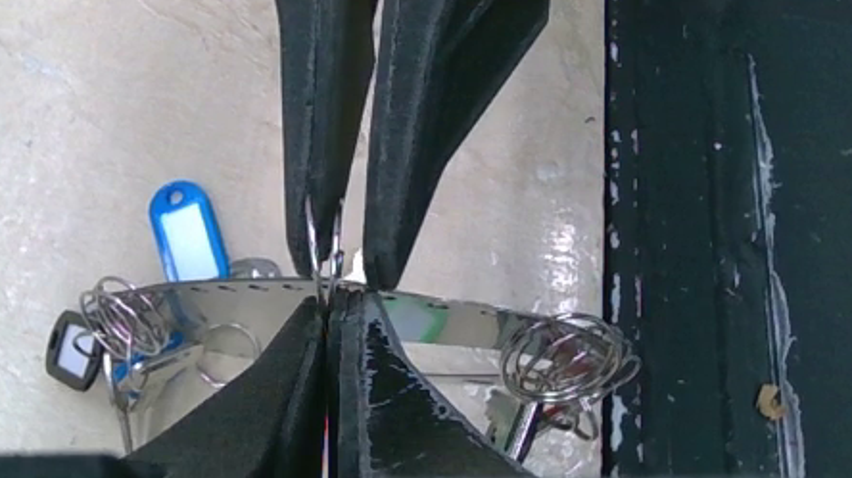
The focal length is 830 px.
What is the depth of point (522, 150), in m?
0.335
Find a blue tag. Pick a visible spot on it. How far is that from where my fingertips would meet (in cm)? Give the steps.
Where the fingertips would meet: pixel (342, 306), depth ~ 14.8 cm
Blue tag: pixel (181, 229), depth ~ 30.1 cm
Ahead = object depth - fingertip depth = 30.1 - 14.8 = 15.3 cm
Right of the fingertips ~ -6.7 cm
Down from the fingertips ~ -0.3 cm
Distance = sqrt(ahead**2 + right**2 + down**2) = sqrt(15.3**2 + (-6.7)**2 + (-0.3)**2) = 16.7 cm
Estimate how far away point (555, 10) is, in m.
0.370
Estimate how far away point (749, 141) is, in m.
0.341
